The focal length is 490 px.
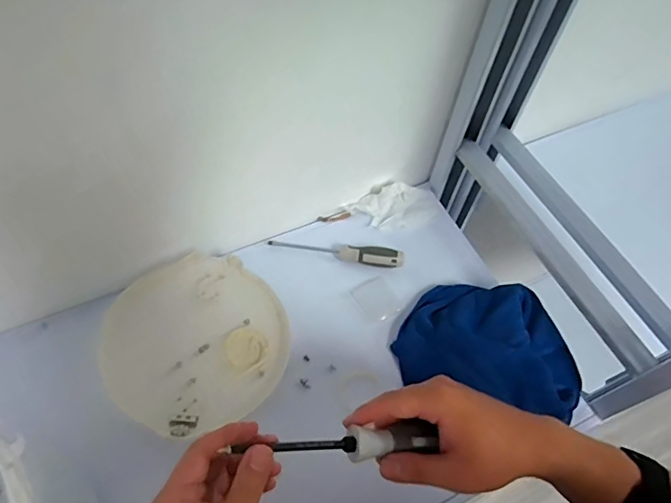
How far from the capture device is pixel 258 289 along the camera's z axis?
0.615 m

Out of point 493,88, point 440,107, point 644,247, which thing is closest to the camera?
point 493,88

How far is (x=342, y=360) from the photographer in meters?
0.612

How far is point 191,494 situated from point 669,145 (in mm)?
975

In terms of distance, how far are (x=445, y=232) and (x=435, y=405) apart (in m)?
0.388

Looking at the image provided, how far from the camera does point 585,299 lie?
0.572 m

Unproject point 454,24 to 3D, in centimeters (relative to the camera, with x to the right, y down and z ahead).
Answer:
(14.5, -27.8, 60.0)

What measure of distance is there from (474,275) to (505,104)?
23.8 cm

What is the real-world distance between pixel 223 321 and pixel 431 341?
0.255 meters

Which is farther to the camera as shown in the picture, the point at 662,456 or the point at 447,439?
the point at 662,456

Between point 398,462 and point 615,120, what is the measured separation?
2.779 feet

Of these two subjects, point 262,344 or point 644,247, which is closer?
point 262,344

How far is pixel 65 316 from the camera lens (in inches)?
24.78

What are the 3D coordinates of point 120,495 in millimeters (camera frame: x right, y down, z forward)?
(-213, 243, 486)

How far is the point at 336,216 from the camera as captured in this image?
2.409ft

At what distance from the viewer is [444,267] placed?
702 mm

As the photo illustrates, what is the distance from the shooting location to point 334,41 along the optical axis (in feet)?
2.365

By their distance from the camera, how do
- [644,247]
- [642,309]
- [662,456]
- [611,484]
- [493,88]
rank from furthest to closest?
[662,456]
[644,247]
[493,88]
[642,309]
[611,484]

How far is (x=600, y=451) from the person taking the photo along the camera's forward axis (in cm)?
37.8

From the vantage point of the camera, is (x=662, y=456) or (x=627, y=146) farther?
(x=662, y=456)

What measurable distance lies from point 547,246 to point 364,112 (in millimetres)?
340

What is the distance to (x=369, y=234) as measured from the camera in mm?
718

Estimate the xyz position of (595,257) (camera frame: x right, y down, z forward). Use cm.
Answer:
(32.0, 0.8, 60.1)
